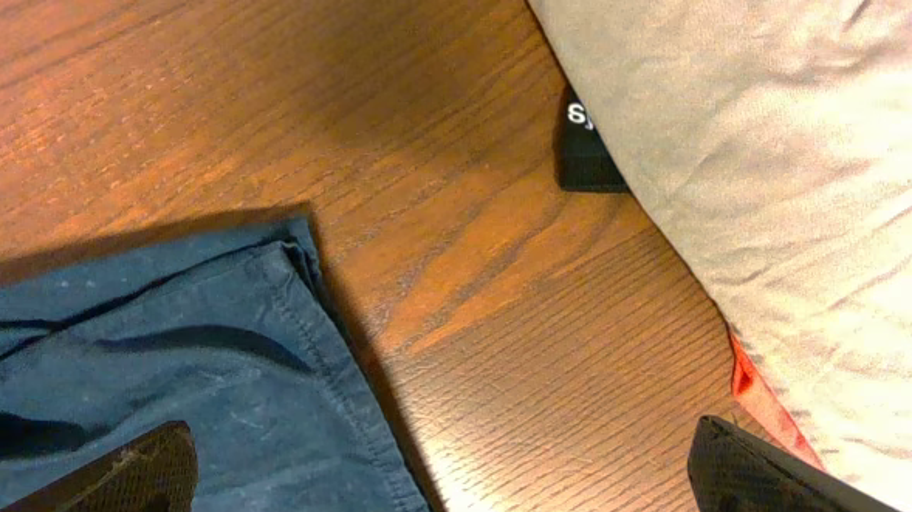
- left/right distance from the fingertips to the pale tan cloth at (761, 101)
Tell me briefly.
- About 13.5 cm to the right.
- Which way, up or down in its own camera frame, should the end effector shift to point directly at the pale tan cloth at (761, 101)? Tell me briefly.
- Up, in its own frame.
- How much further along its pointing direction must the tool tip go to reach the level of the pale tan cloth at (761, 101)? Tell me briefly.
- Approximately 15.0 cm.
